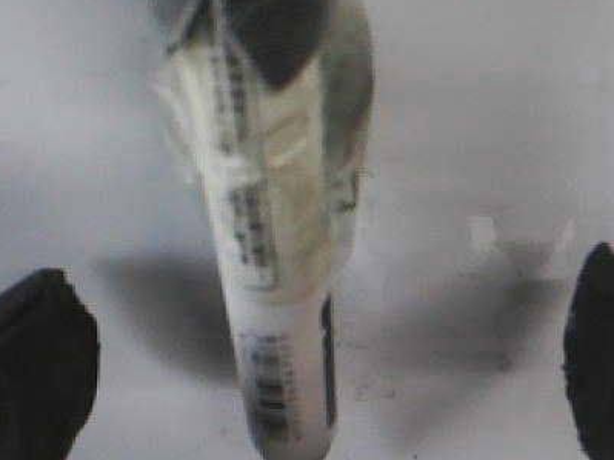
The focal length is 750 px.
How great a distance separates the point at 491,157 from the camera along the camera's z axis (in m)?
0.12

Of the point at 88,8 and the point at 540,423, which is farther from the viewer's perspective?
the point at 540,423

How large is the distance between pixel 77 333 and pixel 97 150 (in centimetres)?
2.7

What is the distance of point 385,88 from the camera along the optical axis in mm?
111

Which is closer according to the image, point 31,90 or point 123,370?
point 31,90

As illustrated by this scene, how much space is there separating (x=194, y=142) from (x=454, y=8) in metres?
0.04

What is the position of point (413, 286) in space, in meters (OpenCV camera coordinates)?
(0.019, 0.010, 0.135)

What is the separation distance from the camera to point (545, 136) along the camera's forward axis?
4.62 inches

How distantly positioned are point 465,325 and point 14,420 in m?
0.08

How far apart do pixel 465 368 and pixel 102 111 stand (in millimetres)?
83

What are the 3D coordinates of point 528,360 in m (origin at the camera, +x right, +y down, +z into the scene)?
(0.043, 0.025, 0.147)

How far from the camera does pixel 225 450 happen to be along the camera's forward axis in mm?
159

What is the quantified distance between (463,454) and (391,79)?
8.9cm

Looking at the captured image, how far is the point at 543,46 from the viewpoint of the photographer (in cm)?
10.8

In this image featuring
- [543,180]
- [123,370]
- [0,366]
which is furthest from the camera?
[123,370]

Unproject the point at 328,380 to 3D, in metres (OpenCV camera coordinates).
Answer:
(0.003, 0.023, 0.120)

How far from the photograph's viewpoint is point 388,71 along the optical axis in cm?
11.0

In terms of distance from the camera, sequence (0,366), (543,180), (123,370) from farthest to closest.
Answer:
1. (123,370)
2. (543,180)
3. (0,366)

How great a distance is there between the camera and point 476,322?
14.1 cm

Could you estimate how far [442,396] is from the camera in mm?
152

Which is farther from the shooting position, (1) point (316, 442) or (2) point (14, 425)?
(1) point (316, 442)

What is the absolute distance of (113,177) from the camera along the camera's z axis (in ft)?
0.39
